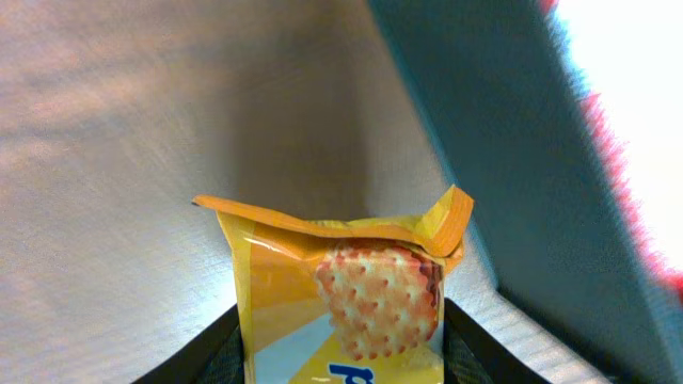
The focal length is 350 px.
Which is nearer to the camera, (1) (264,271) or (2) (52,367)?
(1) (264,271)

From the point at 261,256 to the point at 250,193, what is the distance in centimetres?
6.9

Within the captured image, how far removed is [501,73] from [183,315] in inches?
5.67

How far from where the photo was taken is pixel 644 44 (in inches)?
5.58

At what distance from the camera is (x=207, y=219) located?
139 millimetres

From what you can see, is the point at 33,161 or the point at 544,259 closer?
the point at 544,259

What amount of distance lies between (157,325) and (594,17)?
0.218 meters

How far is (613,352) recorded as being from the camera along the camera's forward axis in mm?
91

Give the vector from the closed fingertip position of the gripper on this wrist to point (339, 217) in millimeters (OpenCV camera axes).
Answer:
(-1, -24, 47)

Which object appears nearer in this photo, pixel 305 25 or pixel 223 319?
pixel 223 319

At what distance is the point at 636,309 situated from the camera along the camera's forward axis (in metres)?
0.079

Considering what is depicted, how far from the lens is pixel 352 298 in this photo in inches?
2.91

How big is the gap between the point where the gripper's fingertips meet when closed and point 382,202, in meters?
0.059

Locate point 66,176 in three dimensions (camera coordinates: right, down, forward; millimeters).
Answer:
(-108, -6, 133)

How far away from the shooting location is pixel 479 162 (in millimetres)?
119

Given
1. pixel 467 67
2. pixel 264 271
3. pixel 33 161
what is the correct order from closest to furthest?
pixel 264 271 → pixel 467 67 → pixel 33 161

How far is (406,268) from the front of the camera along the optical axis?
7.3 cm

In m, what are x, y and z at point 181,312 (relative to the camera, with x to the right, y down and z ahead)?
(-0.066, 0.049, 0.141)

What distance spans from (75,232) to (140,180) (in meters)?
0.033

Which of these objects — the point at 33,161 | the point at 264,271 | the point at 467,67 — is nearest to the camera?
the point at 264,271

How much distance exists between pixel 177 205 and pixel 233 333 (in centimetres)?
8.2

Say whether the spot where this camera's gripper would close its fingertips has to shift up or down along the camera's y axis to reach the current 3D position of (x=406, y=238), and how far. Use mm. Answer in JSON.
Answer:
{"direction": "up", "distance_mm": 24}

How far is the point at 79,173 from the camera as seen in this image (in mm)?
134

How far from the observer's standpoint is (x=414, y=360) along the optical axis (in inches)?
2.95

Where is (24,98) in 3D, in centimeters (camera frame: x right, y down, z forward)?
(-12.1, -3.5, 13.0)

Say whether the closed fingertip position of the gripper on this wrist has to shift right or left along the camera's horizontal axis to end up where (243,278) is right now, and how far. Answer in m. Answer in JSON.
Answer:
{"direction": "left", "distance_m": 0.021}

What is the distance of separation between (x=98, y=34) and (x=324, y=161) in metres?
0.098
